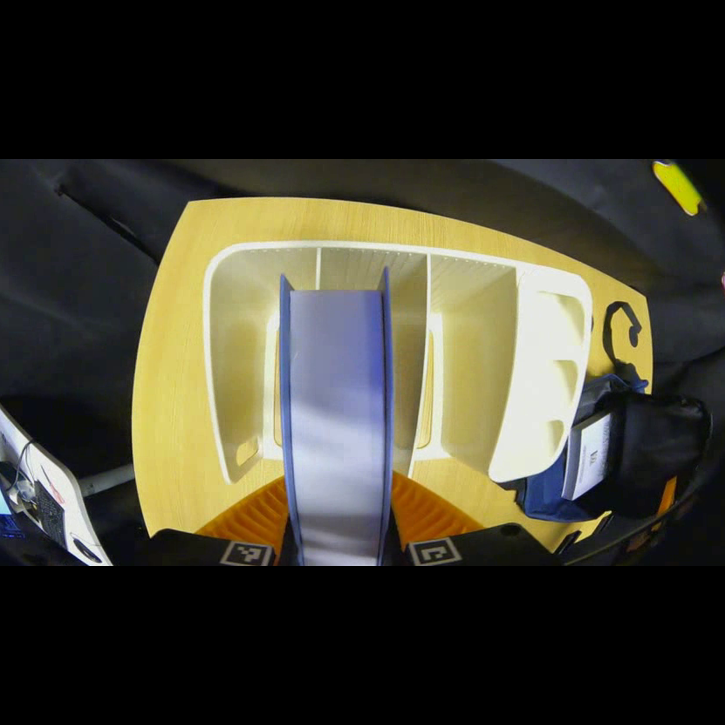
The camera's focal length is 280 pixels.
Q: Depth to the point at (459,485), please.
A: 36.6 cm.
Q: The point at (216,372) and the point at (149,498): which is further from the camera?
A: The point at (149,498).
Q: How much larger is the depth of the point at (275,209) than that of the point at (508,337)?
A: 14.7 cm.
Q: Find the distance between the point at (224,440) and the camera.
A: 20.4 cm.
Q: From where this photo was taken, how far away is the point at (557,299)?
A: 20.7 cm.
